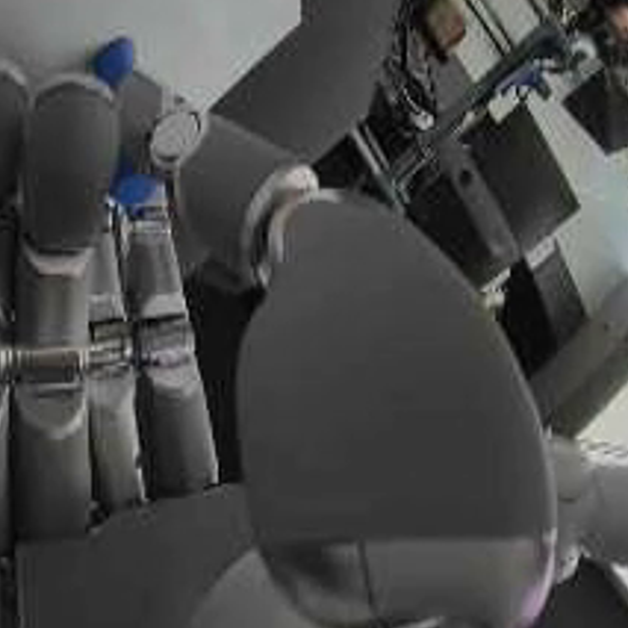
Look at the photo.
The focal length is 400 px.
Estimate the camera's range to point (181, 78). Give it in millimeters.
164 millimeters
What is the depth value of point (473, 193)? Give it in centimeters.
104.7 centimeters
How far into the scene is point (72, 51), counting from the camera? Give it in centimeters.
9.8 centimeters
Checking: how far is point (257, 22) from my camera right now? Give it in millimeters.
175 millimeters
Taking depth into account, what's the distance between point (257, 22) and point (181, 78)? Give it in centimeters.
4.7 centimeters
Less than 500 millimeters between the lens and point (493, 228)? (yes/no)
No
